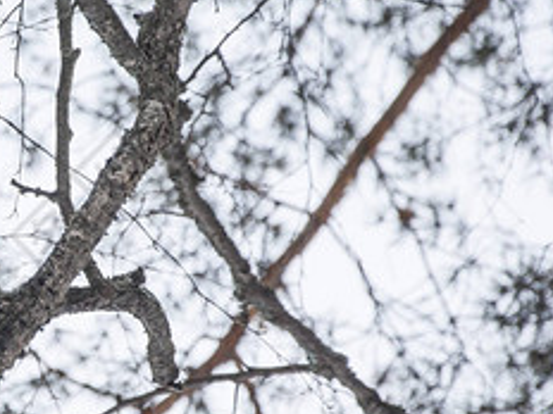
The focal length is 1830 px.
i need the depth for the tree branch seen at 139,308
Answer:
Around 223.1cm.
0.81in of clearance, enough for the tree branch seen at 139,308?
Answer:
No.
